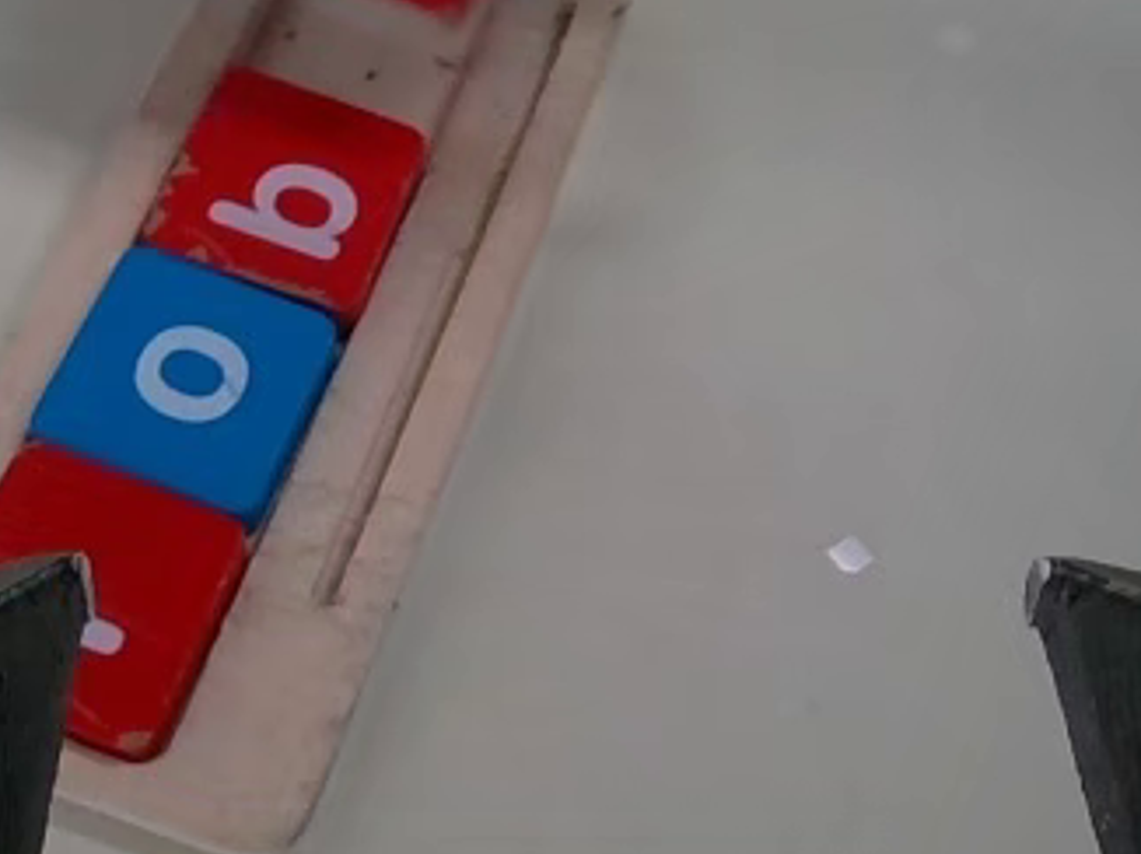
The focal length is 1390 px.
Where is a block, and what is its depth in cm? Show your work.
Location: (194, 376)
Opposite edges: (78, 334), (304, 428)
Size in the image = √((304 - 78)² + (428 - 334)²) = 245 px
Actual size ≈ 3.1 cm
Distance from the camera = focal length · actual size / size in the image = 1390 · 3.1 / 245 = 17.6 cm
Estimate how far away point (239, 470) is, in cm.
17.1
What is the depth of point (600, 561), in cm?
18.1
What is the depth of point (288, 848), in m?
0.161
